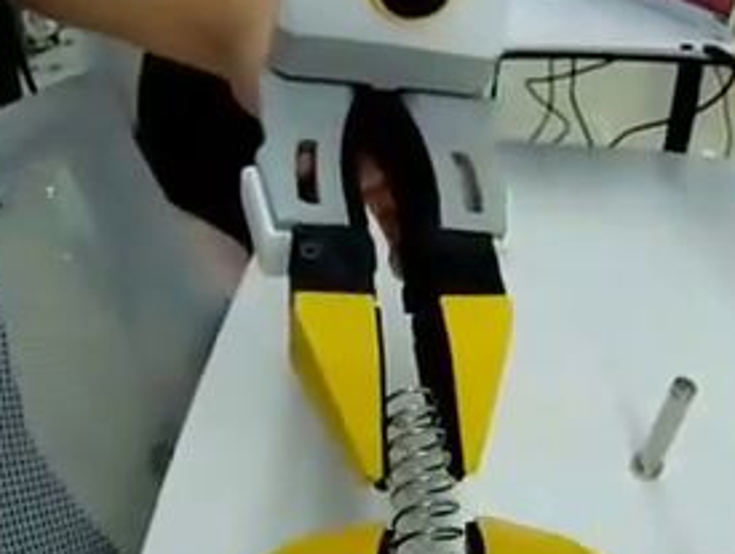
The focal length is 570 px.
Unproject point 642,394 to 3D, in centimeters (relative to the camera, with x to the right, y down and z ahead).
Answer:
(15.1, 6.5, 28.2)

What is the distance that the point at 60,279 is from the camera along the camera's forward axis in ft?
0.827

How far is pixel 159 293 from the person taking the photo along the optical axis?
314 millimetres

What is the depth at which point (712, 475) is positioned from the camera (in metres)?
0.232

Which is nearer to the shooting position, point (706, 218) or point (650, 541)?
point (650, 541)

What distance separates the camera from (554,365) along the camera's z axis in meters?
0.307

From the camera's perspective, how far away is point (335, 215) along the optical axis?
0.162 meters

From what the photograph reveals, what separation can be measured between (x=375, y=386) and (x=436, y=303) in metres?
0.032

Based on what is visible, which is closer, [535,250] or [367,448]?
[367,448]

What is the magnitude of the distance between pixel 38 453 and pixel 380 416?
0.581 feet

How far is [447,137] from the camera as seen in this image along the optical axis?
0.180m

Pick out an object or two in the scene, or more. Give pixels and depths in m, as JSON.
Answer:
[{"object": "bare pin", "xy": [669, 424], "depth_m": 0.217}]

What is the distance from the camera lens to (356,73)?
17.7 centimetres

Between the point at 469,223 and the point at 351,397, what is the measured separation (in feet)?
0.213

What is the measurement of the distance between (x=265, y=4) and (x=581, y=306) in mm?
262

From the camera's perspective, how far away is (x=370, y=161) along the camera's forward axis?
0.707ft

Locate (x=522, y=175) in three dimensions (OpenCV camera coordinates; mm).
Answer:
(147, -97, 521)

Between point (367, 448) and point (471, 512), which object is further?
point (471, 512)
